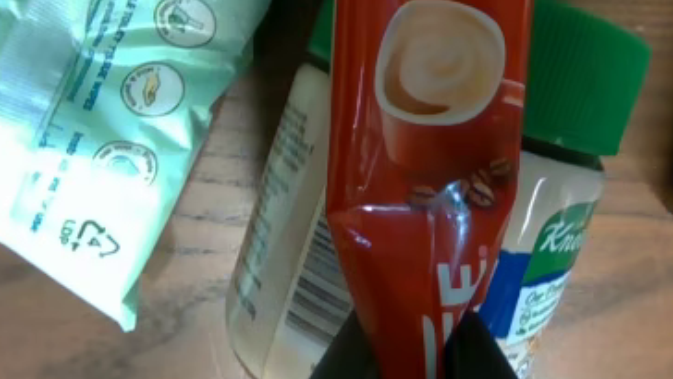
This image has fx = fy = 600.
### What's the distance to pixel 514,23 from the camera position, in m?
It's about 0.071 m away.

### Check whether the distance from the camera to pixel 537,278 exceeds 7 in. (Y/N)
N

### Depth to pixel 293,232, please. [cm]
Somewhere near 10.7 cm.

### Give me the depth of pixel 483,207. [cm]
It's about 7.4 cm away.

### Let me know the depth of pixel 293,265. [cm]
10.8 cm from the camera.

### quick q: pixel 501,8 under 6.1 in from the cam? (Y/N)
Y

